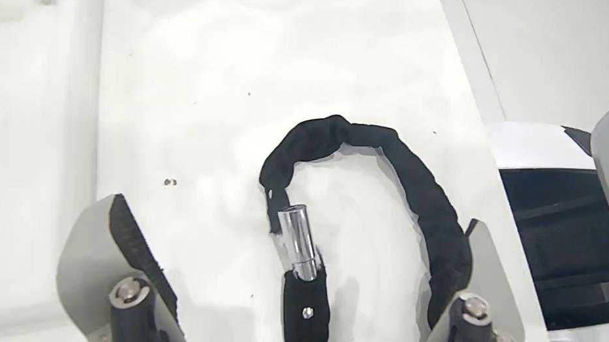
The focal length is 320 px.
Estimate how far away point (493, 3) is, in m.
1.443
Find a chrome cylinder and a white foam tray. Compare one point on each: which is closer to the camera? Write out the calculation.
Chrome cylinder: pixel (295, 232), depth ≈ 19.4 cm
White foam tray: pixel (1, 40), depth ≈ 22.4 cm
Comparison: 19.4 < 22.4
Closer to the camera: chrome cylinder
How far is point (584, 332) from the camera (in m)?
0.492
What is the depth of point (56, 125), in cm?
19.9
